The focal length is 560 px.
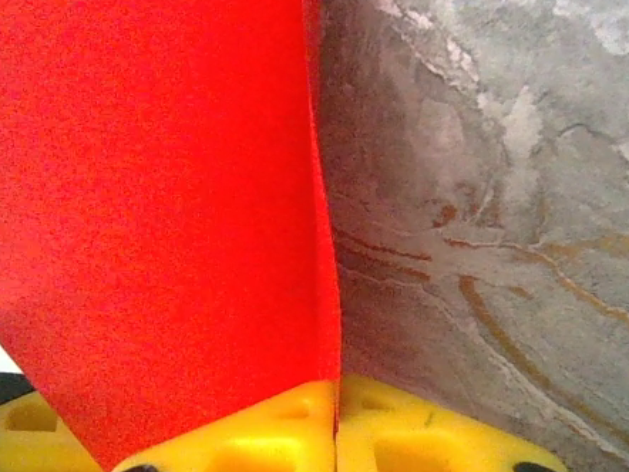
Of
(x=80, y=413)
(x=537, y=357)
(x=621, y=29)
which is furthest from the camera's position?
(x=80, y=413)

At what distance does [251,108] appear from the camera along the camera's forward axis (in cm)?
9.2

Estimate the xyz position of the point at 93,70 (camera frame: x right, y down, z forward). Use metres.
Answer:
(-0.034, -0.026, 0.085)

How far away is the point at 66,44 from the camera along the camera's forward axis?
83mm

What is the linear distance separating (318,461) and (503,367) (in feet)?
0.126

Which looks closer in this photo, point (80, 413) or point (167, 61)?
point (167, 61)

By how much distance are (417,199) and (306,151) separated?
0.069ft

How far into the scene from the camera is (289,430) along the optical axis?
0.245 feet

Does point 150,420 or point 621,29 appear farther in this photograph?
point 150,420

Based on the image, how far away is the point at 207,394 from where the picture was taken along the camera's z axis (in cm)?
11.0

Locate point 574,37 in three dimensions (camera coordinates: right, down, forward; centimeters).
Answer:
(3.4, -2.6, 7.0)

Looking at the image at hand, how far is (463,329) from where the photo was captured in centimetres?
9.4

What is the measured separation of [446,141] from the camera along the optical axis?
88 mm

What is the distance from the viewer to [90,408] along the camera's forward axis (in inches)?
4.26

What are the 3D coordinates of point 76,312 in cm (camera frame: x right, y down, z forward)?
(-4.1, 1.3, 9.9)

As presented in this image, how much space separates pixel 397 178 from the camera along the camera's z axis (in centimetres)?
9.7

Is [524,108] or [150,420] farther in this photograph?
[150,420]

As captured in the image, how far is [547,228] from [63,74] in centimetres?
7.6

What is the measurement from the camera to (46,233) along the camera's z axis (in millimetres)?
92

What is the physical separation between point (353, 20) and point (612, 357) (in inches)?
2.65

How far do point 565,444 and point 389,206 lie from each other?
0.047 metres

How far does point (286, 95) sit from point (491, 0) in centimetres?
3.6

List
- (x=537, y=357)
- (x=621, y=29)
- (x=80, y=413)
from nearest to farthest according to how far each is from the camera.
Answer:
1. (x=621, y=29)
2. (x=537, y=357)
3. (x=80, y=413)
